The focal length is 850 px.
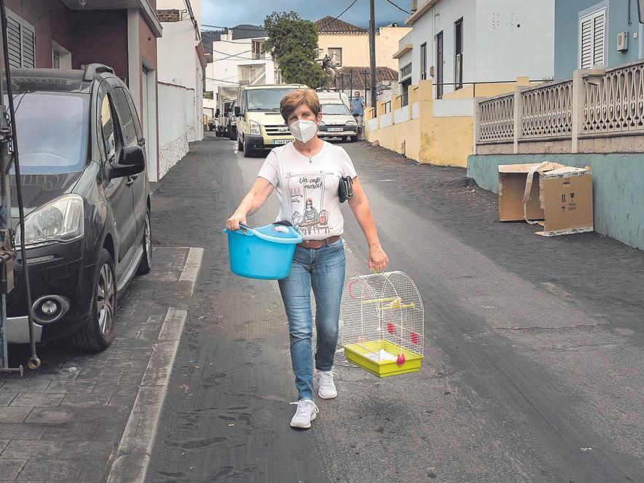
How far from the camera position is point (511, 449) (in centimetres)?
451

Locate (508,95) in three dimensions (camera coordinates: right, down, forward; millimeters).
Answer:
(3467, -2729, 16001)

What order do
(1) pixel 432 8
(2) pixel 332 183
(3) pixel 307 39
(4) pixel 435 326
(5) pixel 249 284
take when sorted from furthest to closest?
(3) pixel 307 39 > (1) pixel 432 8 > (5) pixel 249 284 > (4) pixel 435 326 > (2) pixel 332 183

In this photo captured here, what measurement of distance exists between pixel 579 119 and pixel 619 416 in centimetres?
829

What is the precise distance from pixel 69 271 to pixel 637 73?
7972 mm

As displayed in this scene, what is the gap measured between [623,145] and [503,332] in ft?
17.4

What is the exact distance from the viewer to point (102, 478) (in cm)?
414

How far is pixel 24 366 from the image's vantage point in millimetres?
5895

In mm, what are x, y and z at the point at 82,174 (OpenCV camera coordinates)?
(-1769, -493, 6215)

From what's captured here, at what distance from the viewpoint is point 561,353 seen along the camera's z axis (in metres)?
6.32

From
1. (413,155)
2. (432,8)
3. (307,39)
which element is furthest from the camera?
(307,39)

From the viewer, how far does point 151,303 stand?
784 cm

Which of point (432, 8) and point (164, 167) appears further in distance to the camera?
point (432, 8)

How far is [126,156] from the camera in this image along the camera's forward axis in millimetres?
6701

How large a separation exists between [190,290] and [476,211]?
23.4ft

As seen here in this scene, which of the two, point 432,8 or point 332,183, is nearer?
point 332,183

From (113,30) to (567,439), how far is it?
519 inches

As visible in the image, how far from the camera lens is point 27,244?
5492mm

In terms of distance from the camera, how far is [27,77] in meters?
7.06

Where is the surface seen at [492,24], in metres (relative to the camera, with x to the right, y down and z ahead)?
(5.10, -6.48, 25.63)

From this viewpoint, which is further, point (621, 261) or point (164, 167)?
point (164, 167)

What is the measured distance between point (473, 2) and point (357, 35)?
5353 cm

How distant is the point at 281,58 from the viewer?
180 ft
